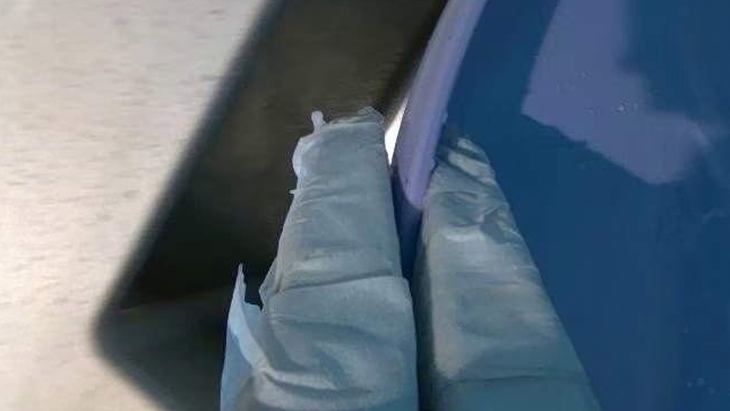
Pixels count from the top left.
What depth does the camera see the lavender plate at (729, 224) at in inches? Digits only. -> 7.6
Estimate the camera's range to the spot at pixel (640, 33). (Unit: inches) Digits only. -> 6.6
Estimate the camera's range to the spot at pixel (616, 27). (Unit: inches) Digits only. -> 6.4
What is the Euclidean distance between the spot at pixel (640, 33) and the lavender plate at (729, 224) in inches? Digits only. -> 2.4
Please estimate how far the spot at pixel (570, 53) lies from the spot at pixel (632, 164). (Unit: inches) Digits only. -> 1.3
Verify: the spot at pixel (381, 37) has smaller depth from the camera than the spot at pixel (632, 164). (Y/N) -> N
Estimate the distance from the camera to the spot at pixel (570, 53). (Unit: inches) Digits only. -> 6.2
